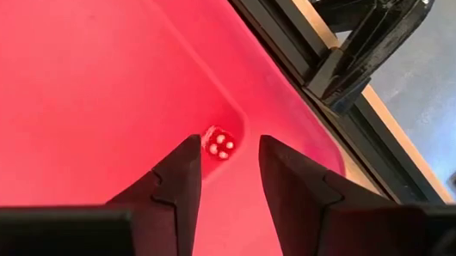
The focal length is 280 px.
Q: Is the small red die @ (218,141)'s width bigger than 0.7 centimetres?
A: Yes.
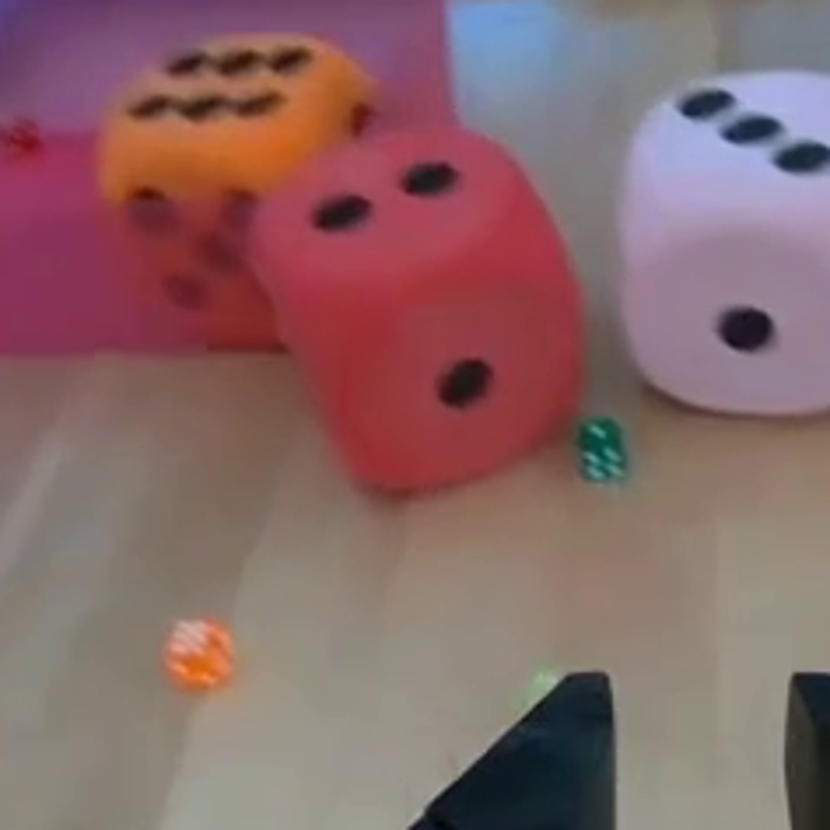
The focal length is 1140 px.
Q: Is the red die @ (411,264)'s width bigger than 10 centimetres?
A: No.
